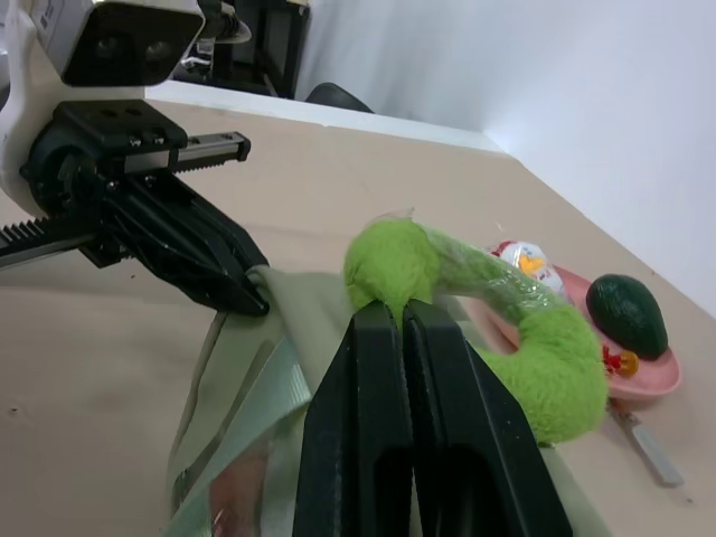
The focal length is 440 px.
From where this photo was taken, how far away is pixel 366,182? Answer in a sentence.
Pixel 366,182 lies at roughly 58.8 centimetres from the camera.

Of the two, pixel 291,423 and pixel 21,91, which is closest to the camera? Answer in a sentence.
In this photo, of pixel 291,423 and pixel 21,91, the one closer to the camera is pixel 291,423.

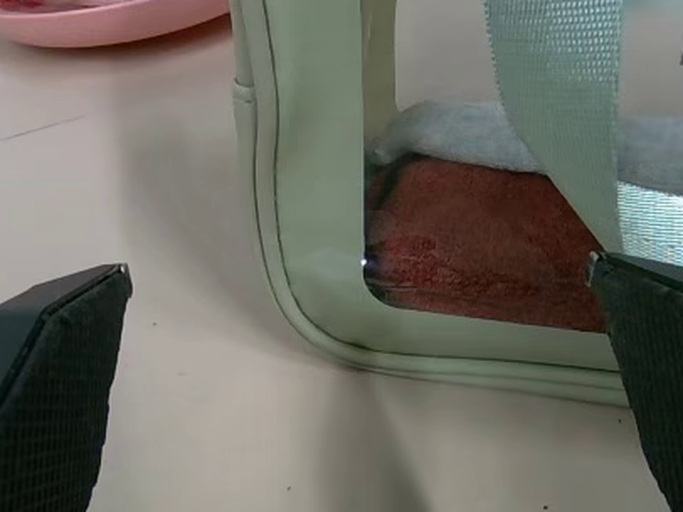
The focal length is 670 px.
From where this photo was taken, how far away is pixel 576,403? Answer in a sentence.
Pixel 576,403 lies at roughly 16.4 centimetres from the camera.

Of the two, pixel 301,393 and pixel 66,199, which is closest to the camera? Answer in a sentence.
In this photo, of pixel 301,393 and pixel 66,199, the one closer to the camera is pixel 301,393.

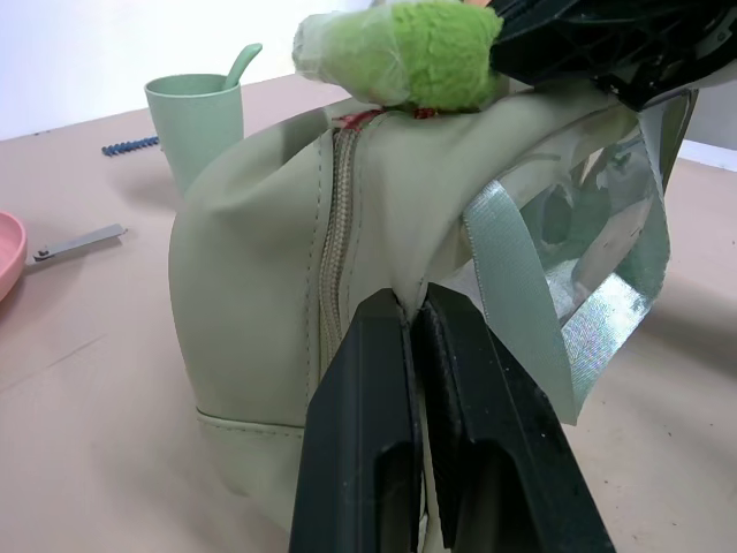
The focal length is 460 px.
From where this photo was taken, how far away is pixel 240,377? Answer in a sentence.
Pixel 240,377 lies at roughly 13.5 centimetres from the camera.

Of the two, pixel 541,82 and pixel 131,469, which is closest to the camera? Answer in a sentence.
In this photo, of pixel 541,82 and pixel 131,469, the one closer to the camera is pixel 541,82.

